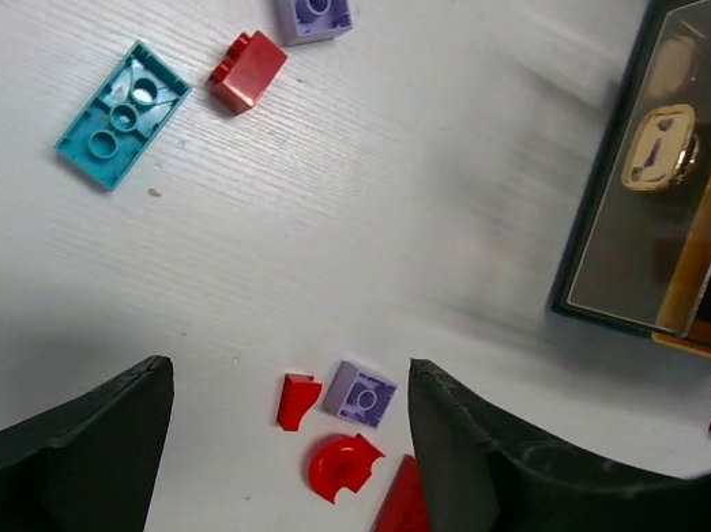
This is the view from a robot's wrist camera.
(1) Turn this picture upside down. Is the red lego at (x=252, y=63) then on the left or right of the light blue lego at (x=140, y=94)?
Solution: left
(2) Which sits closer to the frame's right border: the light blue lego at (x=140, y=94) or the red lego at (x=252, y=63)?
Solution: the red lego
